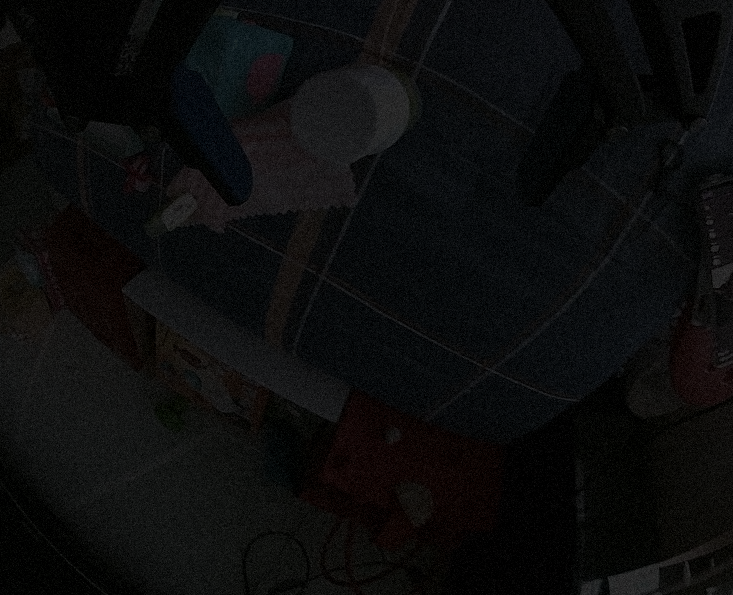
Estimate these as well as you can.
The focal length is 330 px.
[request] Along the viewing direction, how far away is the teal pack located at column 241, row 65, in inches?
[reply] The depth is 6.2 inches.
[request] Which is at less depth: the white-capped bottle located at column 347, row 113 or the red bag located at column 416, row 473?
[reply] The white-capped bottle, I think.
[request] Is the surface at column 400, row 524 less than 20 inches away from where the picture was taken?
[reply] Yes
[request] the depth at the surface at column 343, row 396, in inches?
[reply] It's about 18.0 inches away.
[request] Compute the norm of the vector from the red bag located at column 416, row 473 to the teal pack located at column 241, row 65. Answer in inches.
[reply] 20.0 inches or so.
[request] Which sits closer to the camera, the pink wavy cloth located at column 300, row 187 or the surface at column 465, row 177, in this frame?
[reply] It looks like the surface at column 465, row 177 is nearer.
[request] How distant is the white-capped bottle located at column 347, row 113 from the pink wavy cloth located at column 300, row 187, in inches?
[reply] About 5.4 inches apart.
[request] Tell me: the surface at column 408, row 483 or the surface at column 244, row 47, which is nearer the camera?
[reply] The surface at column 244, row 47 is closest.
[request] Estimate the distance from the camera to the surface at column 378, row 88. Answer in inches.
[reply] Approximately 5.3 inches.
